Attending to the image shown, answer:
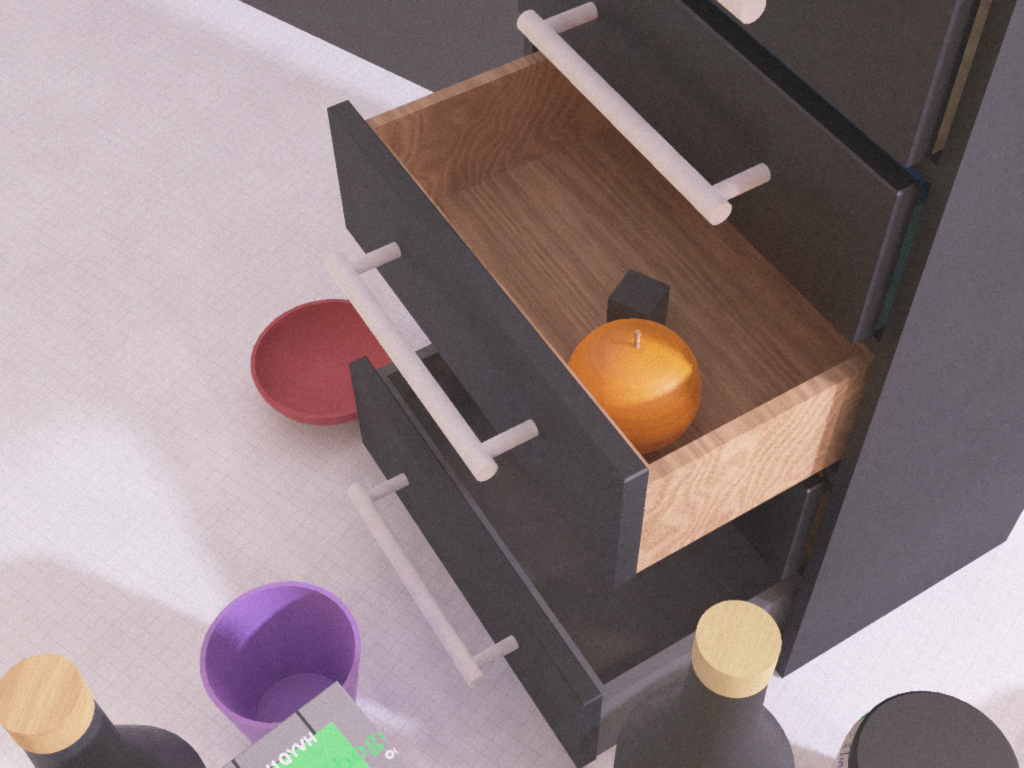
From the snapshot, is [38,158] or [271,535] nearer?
[271,535]

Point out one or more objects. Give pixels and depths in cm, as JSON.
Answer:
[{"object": "bowl", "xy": [314, 361], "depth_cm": 92.4}]

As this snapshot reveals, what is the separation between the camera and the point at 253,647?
74.4 cm

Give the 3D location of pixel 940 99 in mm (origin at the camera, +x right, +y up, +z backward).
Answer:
(145, 96, -442)

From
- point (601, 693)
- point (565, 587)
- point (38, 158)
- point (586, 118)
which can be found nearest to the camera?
point (601, 693)

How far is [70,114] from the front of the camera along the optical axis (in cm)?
109.6

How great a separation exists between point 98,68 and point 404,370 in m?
0.670

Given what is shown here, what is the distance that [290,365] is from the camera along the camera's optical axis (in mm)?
919

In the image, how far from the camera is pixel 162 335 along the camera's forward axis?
0.946 metres

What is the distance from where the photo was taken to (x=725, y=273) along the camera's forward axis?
2.283 feet

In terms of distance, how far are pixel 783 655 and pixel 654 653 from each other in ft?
0.246

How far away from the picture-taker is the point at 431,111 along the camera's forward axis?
2.235ft

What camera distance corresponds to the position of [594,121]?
29.78 inches

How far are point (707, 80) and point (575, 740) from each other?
362 millimetres

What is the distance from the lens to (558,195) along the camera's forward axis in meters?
0.734

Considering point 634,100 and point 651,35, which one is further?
point 634,100

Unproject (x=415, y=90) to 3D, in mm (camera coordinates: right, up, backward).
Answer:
(-82, 249, -1110)

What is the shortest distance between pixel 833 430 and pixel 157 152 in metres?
0.674
